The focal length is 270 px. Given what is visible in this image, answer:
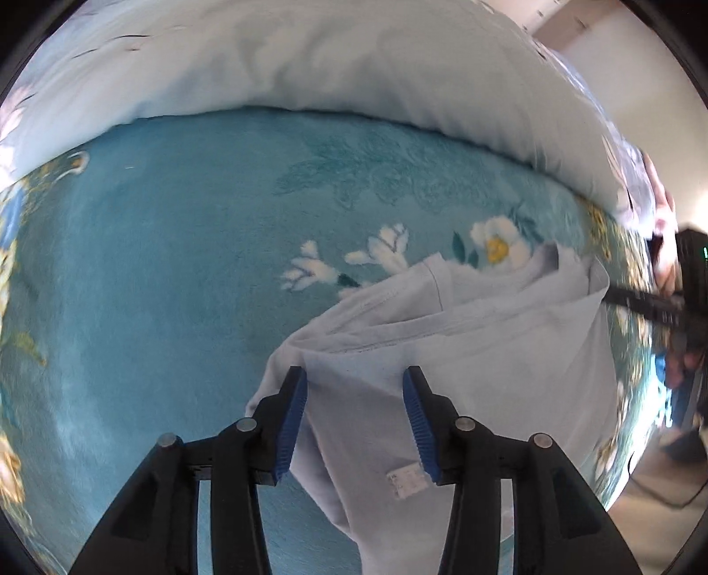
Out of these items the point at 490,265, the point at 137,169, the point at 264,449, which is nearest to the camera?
the point at 264,449

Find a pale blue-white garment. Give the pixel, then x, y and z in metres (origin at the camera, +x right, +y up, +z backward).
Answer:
[465,354], at (0.065, -0.029, -0.145)

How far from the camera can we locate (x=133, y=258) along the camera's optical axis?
0.427ft

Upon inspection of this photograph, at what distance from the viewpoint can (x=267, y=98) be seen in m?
0.14

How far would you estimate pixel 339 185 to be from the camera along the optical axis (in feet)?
0.58

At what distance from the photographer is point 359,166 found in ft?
0.60

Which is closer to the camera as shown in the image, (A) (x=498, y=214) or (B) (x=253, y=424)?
(B) (x=253, y=424)

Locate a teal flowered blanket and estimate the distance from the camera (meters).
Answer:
(155, 266), 0.135 meters

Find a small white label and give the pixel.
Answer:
[407, 480]

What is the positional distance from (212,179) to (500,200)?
24.8cm

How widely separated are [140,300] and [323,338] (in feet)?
0.39

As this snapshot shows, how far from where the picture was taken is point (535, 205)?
0.24 meters

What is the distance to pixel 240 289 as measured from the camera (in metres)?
0.15

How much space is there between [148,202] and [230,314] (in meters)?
0.10

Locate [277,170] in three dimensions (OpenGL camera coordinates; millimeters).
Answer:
(-51, 90, -164)

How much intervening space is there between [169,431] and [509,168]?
377 mm

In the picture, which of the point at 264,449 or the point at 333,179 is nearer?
the point at 264,449

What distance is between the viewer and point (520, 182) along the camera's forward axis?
23.6cm

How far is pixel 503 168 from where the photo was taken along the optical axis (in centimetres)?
23.1

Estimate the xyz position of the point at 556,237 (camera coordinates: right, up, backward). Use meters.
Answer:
(0.238, 0.077, -0.246)
